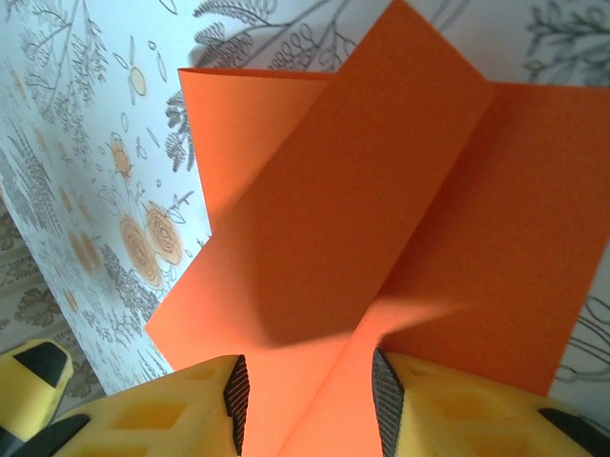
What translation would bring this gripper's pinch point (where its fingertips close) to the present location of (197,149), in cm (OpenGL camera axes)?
(-3.3, 5.8, -1.3)

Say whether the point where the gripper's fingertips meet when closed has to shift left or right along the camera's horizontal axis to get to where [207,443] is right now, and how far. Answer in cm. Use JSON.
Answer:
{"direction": "left", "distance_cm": 1.7}

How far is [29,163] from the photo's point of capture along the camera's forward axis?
30.4cm

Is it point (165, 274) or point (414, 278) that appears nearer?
point (414, 278)

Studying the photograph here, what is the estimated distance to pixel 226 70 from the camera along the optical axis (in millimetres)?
89

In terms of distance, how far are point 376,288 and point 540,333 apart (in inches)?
1.14

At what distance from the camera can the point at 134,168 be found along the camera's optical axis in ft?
0.506

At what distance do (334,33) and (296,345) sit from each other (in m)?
0.068

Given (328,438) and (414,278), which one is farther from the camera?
(328,438)

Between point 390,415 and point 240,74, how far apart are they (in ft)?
0.267

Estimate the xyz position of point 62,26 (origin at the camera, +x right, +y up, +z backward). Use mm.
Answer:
(-100, 82, -149)

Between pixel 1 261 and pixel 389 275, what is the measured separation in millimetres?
727

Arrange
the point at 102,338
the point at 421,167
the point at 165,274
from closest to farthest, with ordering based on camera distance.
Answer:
the point at 421,167
the point at 165,274
the point at 102,338

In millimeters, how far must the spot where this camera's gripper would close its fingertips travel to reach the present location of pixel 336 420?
27

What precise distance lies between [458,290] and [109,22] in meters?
0.134

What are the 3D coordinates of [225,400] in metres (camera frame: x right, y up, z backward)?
(-0.015, -0.032, -0.069)

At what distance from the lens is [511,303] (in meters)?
0.063

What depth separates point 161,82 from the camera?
0.373ft

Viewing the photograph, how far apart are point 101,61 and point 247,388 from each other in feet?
0.419

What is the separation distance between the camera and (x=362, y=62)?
6.0 centimetres

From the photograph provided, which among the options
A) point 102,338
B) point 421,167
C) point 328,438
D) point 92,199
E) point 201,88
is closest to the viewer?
point 421,167

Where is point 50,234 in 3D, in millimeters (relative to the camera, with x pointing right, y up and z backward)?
(-260, -7, -372)

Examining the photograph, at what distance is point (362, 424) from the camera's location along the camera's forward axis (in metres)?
0.103

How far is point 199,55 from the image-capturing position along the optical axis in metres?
0.096

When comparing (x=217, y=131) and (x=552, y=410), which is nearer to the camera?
(x=552, y=410)

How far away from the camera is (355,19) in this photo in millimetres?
63

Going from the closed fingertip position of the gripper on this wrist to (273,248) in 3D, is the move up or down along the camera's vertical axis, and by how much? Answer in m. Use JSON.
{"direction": "up", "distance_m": 0.031}
